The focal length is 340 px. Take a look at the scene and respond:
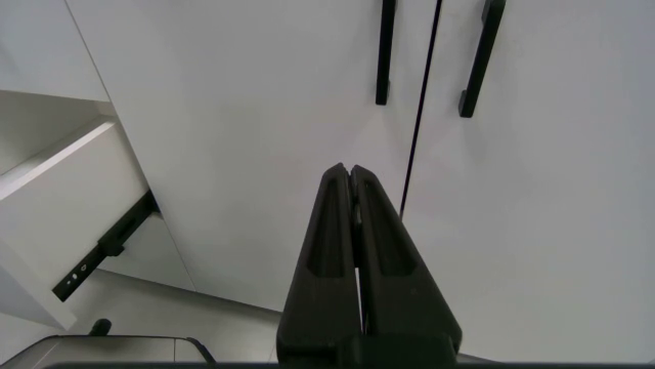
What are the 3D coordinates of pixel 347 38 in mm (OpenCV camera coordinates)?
(19, -131, 296)

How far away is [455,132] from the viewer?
0.323 m

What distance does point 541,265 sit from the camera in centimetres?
39.8

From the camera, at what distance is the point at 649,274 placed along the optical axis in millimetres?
372

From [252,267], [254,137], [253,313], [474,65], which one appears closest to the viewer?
[474,65]

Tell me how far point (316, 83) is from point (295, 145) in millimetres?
81

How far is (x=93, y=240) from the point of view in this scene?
45.8cm

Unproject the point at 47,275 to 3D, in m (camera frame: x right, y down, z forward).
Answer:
(-0.341, 0.109, 0.406)

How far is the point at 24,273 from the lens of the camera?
14.87 inches

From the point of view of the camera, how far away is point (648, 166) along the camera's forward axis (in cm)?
30.1

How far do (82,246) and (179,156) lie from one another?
177mm

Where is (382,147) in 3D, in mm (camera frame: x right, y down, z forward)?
(60, -41, 356)

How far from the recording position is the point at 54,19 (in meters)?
0.366

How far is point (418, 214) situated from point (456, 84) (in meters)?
0.163

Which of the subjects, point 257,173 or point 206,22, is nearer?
point 206,22

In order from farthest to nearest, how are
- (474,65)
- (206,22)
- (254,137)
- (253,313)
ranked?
(253,313) > (254,137) > (206,22) > (474,65)

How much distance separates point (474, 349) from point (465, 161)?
36.5cm

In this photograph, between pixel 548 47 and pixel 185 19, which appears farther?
pixel 185 19

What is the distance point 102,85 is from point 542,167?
50.3 cm

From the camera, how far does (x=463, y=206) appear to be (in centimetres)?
37.5

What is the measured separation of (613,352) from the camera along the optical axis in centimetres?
46.0

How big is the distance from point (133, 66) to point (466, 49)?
35.0cm

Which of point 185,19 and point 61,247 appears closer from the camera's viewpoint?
point 185,19
